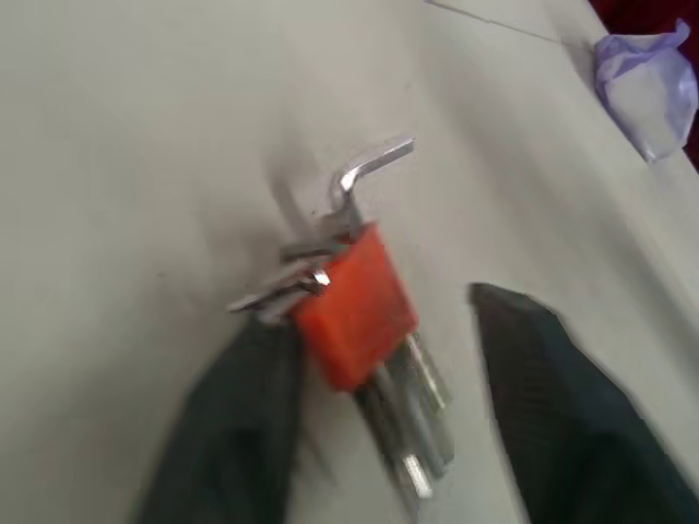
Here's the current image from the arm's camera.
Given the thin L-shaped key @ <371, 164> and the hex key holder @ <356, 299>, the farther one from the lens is the thin L-shaped key.
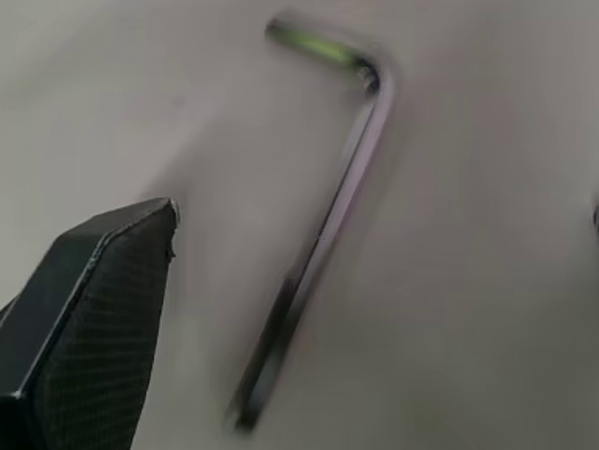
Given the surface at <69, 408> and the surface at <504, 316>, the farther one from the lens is the surface at <504, 316>.
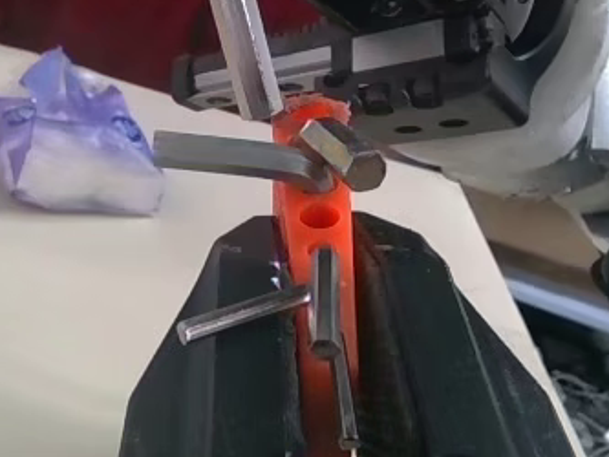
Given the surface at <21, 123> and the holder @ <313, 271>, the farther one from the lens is the surface at <21, 123>.
